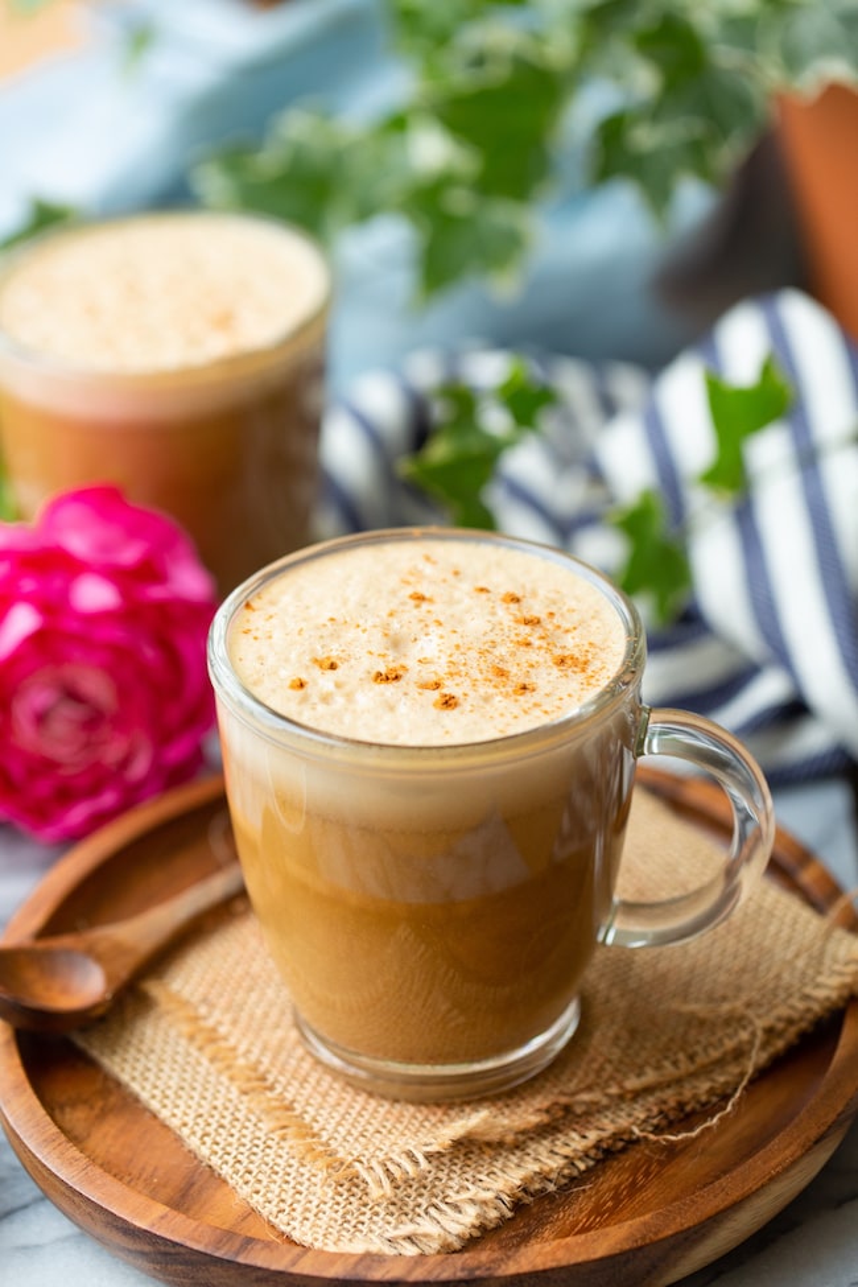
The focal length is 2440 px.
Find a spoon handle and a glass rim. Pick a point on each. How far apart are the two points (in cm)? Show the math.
Spoon handle: at (151, 925), depth ≈ 52.0 cm
Glass rim: at (421, 751), depth ≈ 43.6 cm
Difference in the image plane ≈ 7.1 cm
Depth difference = 52.0 - 43.6 = 8.4 cm
Total distance = √(difference in the image plane² + depth difference²) = √(7.1² + 8.4²) = 11.0 cm
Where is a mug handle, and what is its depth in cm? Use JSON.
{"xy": [743, 841], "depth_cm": 48.6}
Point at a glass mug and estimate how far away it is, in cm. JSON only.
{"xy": [454, 825], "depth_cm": 44.7}
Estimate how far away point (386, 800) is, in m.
0.444
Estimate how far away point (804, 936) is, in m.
0.518
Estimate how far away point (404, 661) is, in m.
0.461
